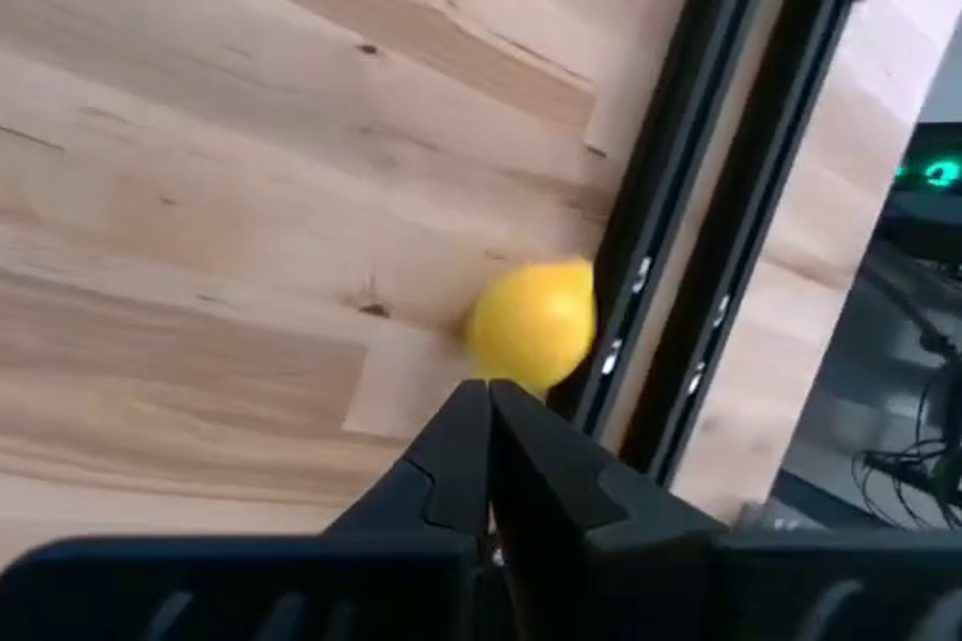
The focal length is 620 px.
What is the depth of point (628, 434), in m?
0.304
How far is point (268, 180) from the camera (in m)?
0.202
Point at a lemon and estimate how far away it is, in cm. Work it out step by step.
Pixel: (535, 323)
Endpoints: (464, 328), (594, 328)
Size in the image = 594 - 464 = 130 px
Actual size ≈ 5.1 cm
Distance = focal length × actual size / size in the image = 620 × 5.1 / 130 = 24.3 cm
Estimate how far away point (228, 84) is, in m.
0.190
